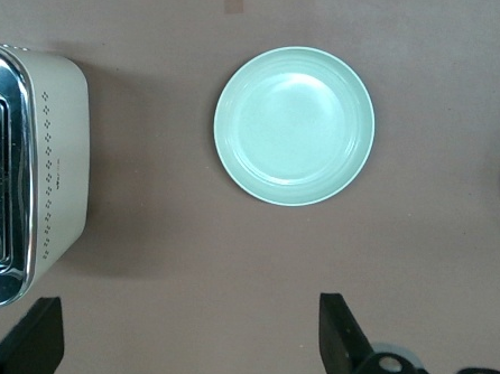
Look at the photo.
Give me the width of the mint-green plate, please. 7.8 in.
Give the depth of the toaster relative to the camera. 14.8 in.
